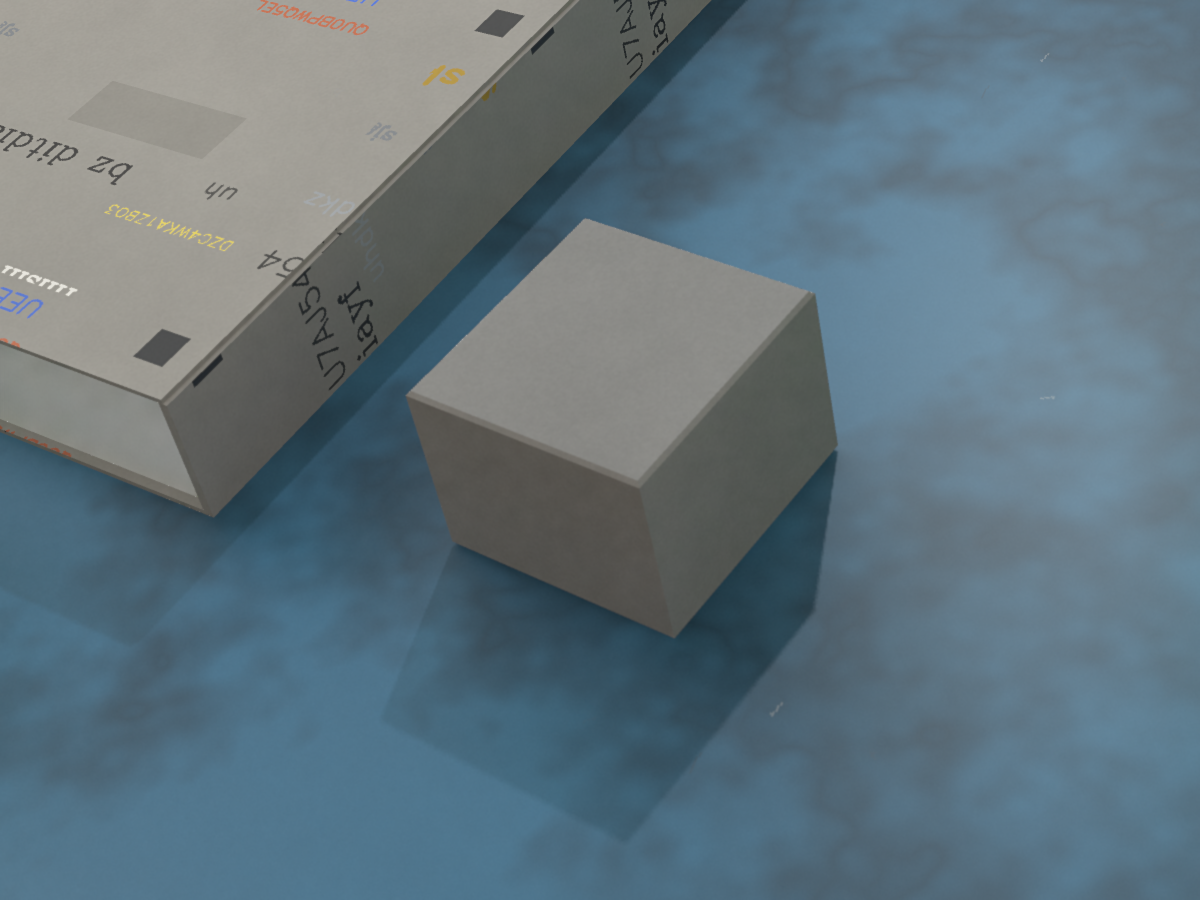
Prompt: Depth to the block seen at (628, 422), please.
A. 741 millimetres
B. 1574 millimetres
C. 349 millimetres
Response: C

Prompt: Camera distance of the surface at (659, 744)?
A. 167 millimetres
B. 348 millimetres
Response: B

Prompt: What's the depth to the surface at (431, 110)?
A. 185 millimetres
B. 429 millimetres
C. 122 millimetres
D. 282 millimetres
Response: B

